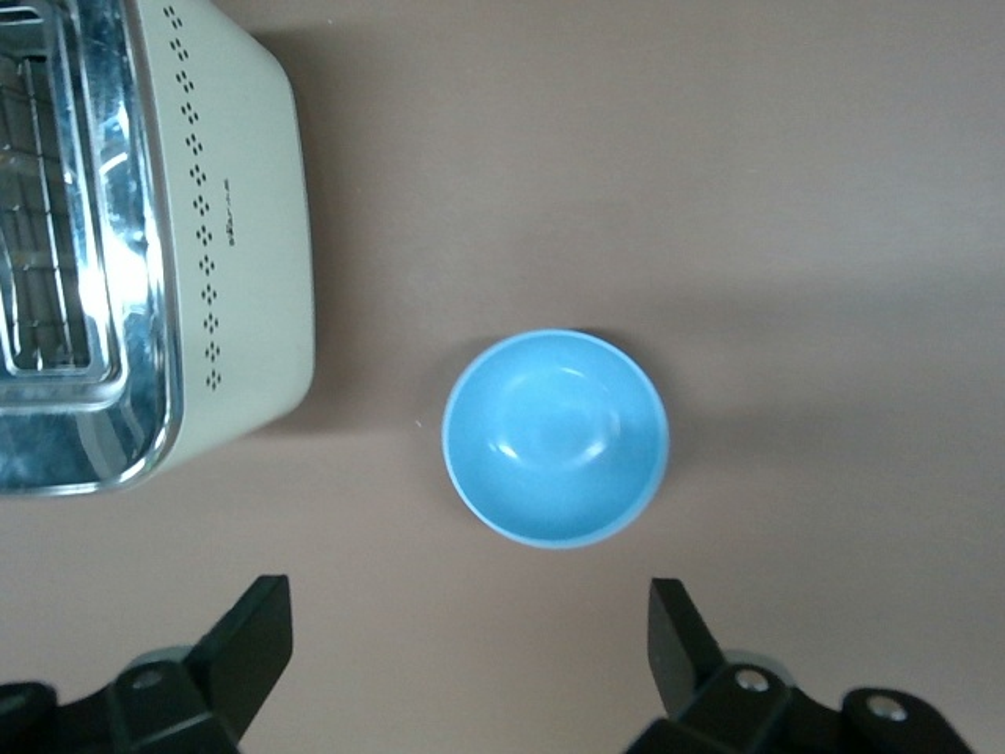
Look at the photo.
Question: 7 centimetres: is the blue bowl wider than that?
Answer: yes

Question: How far away does the blue bowl sit from the point where this was shot?
Answer: 40.2 centimetres

